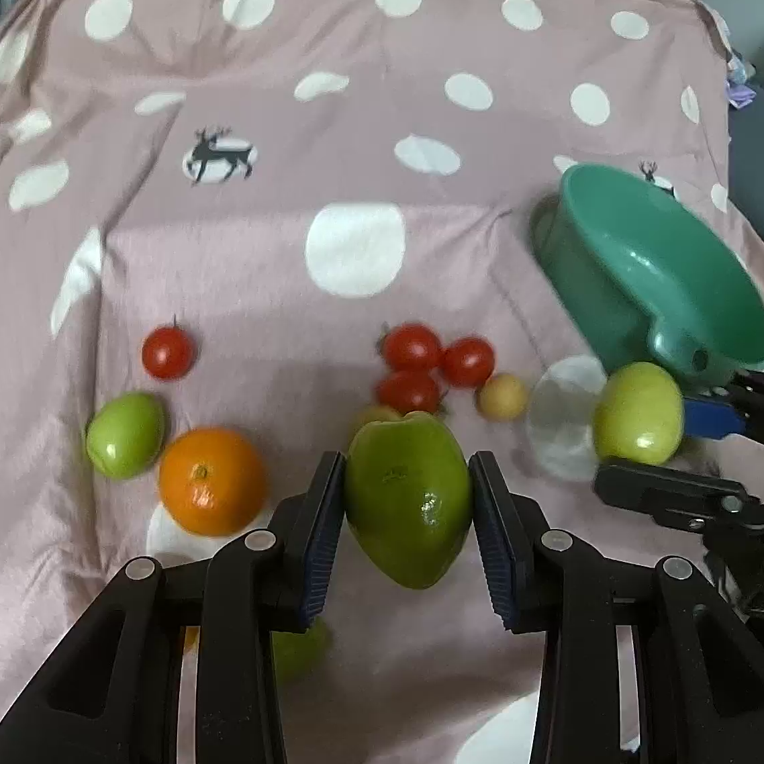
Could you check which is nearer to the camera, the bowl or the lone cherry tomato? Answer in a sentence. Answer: The nearer to the camera, of the bowl and the lone cherry tomato, is the lone cherry tomato.
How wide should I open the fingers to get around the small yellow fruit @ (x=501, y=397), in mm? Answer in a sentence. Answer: A gripper closing on the small yellow fruit @ (x=501, y=397) needs an opening of about 28 millimeters.
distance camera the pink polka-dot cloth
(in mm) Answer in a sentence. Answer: The distance between the camera and the pink polka-dot cloth comes out to 237 millimeters.
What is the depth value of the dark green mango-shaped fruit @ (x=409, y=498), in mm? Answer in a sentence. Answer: The camera sees the dark green mango-shaped fruit @ (x=409, y=498) at a depth of 97 millimeters.
